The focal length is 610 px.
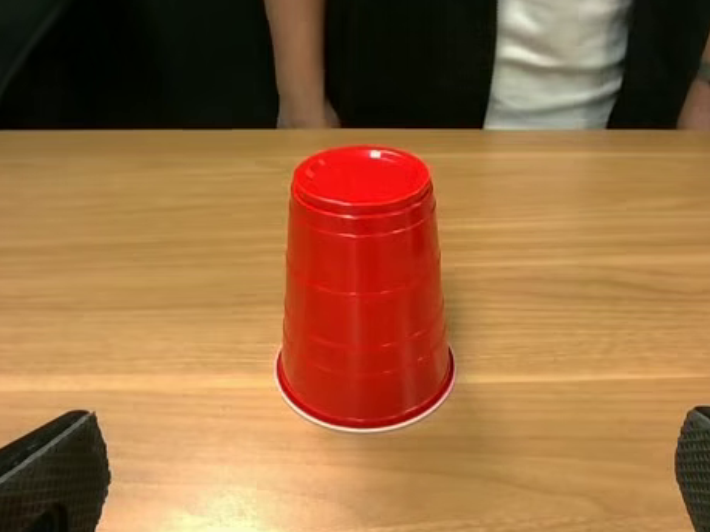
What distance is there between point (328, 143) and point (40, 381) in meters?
0.34

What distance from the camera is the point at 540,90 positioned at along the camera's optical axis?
0.63 m

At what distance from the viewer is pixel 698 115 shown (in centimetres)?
63.8

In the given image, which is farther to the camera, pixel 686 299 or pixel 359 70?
pixel 359 70

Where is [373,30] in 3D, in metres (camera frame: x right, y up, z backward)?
(0.019, 0.240, -0.604)

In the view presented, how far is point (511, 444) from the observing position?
28.4cm

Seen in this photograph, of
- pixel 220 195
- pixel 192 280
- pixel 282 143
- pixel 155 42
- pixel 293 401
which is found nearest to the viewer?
pixel 293 401

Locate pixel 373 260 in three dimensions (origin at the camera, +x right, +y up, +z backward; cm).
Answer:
(0.8, 0.2, -25.6)

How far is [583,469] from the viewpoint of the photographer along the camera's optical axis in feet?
0.89

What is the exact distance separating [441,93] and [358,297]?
42.8 centimetres

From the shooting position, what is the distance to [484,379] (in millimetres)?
318

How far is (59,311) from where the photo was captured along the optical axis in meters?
0.37

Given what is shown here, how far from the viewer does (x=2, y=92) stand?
64.5 cm

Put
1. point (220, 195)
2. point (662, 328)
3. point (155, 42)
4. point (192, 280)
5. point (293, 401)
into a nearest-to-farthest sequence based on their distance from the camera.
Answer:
point (293, 401)
point (662, 328)
point (192, 280)
point (220, 195)
point (155, 42)

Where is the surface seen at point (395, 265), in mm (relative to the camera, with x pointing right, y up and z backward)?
(17, 0, -259)

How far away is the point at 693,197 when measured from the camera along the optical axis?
0.48 m

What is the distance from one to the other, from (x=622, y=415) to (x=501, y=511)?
8.7 centimetres

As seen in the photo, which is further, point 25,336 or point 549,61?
point 549,61

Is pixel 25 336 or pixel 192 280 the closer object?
pixel 25 336

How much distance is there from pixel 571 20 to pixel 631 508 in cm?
49.0

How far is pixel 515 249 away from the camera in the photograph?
420 millimetres

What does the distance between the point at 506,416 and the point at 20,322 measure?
28.2cm

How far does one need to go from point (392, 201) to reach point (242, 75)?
0.44 meters
